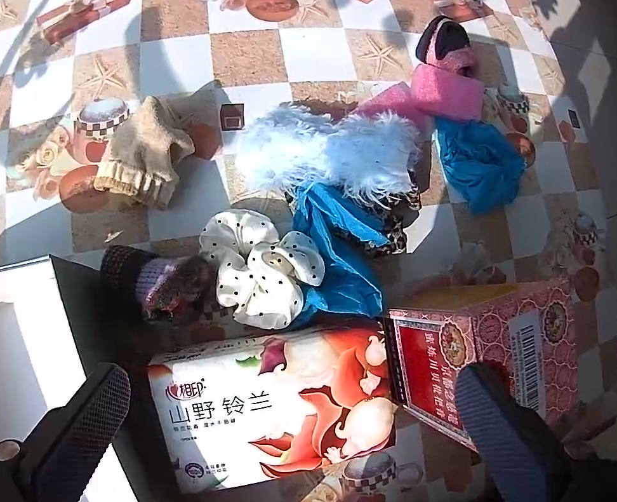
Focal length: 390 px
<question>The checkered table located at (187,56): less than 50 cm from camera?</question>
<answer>yes</answer>
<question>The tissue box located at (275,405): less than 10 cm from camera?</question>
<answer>no</answer>
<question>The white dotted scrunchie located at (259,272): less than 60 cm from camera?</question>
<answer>yes</answer>
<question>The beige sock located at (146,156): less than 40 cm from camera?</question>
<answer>yes</answer>
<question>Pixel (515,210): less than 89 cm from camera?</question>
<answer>yes</answer>
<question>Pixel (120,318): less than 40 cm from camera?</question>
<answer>yes</answer>
